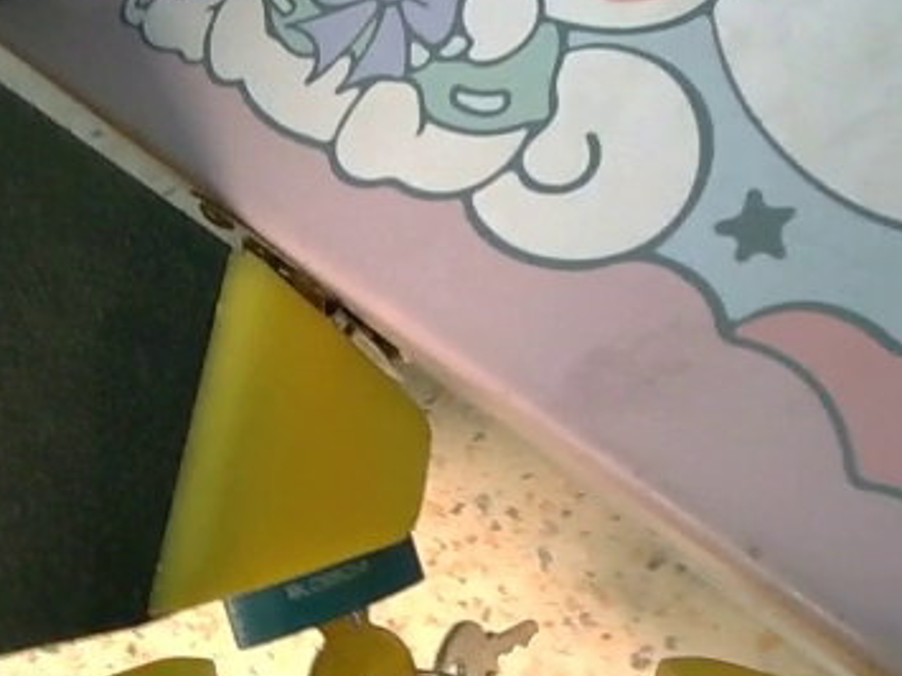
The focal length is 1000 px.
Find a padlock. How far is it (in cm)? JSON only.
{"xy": [329, 593], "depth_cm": 11.6}
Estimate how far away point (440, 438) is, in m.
0.189
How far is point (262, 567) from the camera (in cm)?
9.8
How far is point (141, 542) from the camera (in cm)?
9.0
